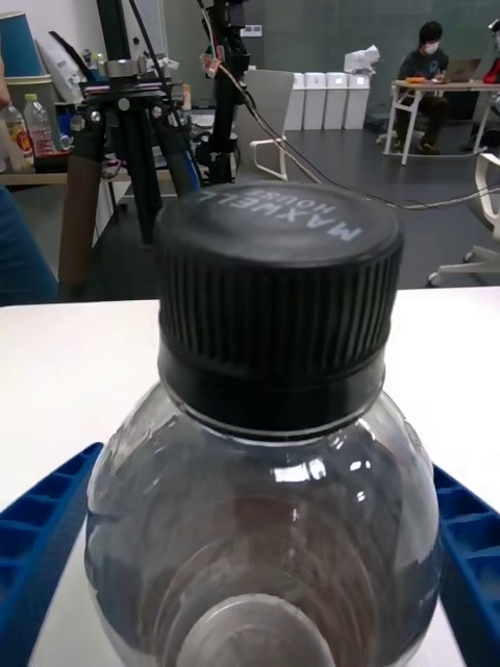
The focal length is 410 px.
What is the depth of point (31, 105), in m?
1.29
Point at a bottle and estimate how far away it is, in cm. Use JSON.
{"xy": [39, 126], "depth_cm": 131.9}
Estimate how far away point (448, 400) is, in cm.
28.2
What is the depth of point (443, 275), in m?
2.17
